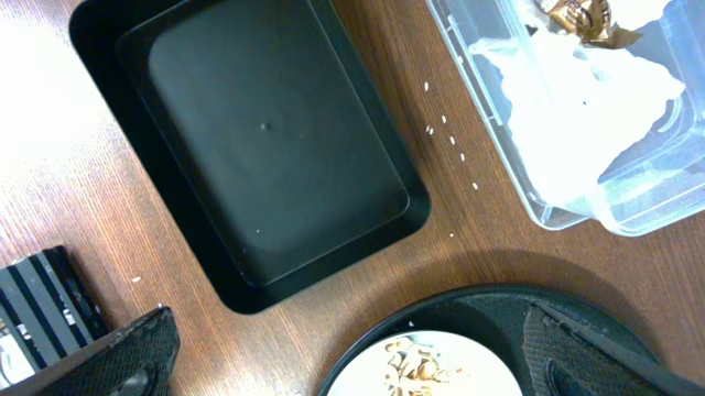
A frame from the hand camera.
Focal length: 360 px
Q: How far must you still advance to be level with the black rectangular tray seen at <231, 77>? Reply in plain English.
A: The along-axis distance from the fingertips to the black rectangular tray seen at <231, 77> works out to 9.9 inches.
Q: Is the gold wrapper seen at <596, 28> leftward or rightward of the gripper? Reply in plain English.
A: The lateral correction needed for the gold wrapper seen at <596, 28> is to the right.
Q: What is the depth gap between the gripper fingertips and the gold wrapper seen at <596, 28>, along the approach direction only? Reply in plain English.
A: Looking down the gripper's axis, the fingertips are behind the gold wrapper seen at <596, 28> by 10.0 inches.
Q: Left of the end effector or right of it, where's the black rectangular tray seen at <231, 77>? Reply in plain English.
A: Horizontally, the black rectangular tray seen at <231, 77> is offset from the gripper to the left.
